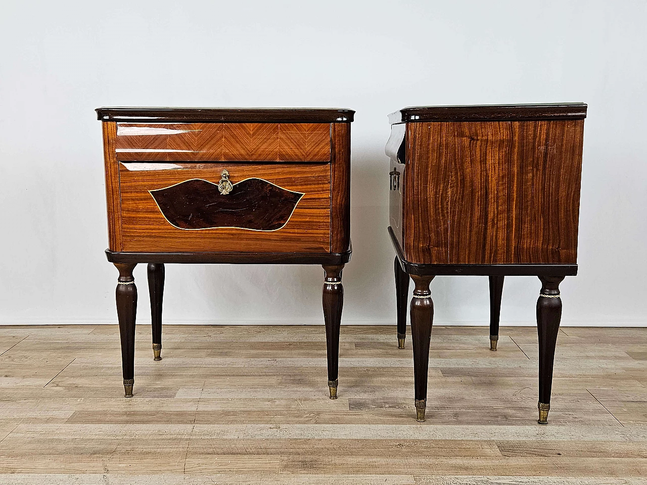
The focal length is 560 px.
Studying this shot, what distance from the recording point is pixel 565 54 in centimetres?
210

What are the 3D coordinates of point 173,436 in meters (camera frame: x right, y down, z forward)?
(-0.35, 0.46, 1.33)

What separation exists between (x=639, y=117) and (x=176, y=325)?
196 centimetres

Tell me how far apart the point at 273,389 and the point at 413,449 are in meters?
0.48

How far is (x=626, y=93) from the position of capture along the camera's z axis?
2.12 meters

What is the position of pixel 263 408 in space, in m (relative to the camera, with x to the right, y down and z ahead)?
(-0.16, 0.44, 1.48)

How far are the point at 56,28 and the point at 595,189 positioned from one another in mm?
2138

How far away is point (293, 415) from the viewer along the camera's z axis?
1444 mm

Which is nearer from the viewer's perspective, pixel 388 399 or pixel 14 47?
pixel 388 399

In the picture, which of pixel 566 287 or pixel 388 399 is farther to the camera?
pixel 566 287

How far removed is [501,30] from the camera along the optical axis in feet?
6.86

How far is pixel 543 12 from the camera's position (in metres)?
2.08

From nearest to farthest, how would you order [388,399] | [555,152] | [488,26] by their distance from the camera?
[555,152]
[388,399]
[488,26]

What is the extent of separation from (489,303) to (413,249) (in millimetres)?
994

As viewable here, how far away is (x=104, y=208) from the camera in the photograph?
221 cm

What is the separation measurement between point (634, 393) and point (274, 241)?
1.09 metres

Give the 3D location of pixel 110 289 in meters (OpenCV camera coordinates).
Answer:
(-0.85, 0.19, 2.26)

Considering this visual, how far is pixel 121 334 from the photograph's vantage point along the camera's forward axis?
1.53m

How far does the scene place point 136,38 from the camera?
212 centimetres

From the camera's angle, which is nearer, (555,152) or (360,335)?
(555,152)

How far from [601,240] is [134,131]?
5.82 feet

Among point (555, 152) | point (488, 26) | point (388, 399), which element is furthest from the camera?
point (488, 26)

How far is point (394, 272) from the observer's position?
2.14m
